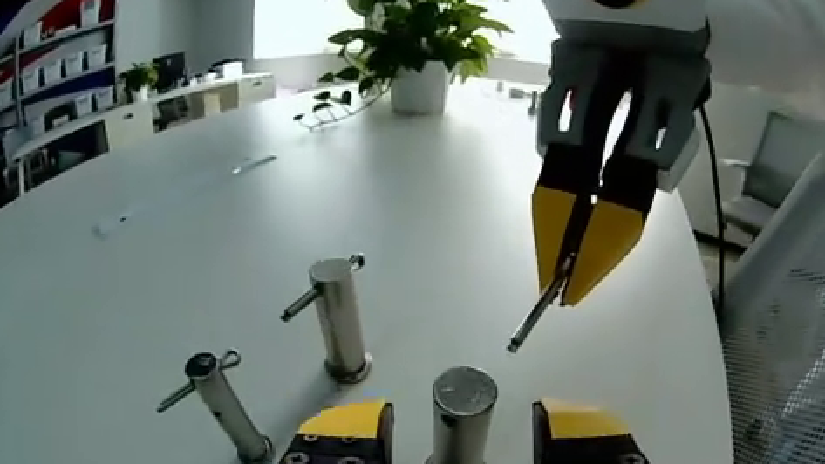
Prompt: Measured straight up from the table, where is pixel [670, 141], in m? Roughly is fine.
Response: 0.13

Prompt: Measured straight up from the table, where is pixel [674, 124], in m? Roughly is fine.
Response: 0.14

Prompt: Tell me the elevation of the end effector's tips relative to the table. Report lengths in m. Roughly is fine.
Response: 0.05

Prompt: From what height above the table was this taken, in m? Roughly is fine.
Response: 0.15

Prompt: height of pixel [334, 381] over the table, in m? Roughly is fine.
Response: 0.00

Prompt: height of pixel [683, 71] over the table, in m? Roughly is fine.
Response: 0.16

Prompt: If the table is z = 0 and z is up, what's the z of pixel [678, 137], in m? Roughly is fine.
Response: 0.13

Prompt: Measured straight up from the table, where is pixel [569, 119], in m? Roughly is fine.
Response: 0.13

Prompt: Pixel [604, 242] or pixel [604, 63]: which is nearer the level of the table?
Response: pixel [604, 242]

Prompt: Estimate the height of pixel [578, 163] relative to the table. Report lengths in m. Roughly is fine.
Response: 0.11

